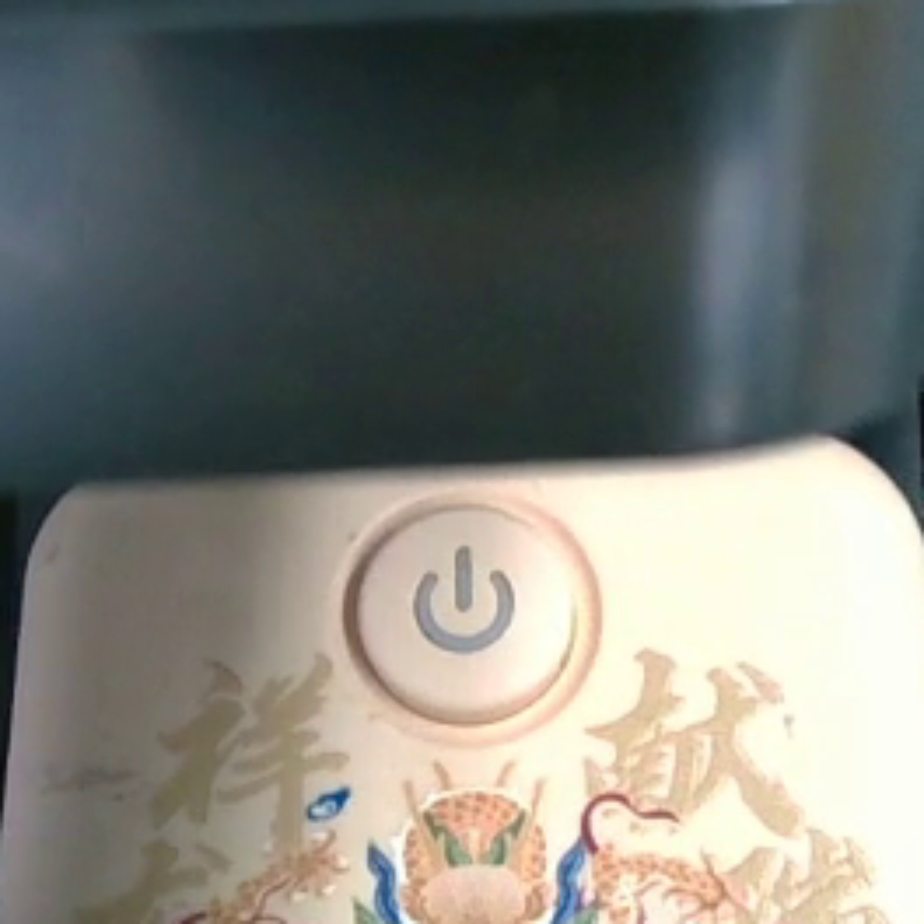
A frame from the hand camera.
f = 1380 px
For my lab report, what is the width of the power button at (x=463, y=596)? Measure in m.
0.014 meters.

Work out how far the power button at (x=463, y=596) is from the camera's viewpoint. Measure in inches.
3.3 inches.

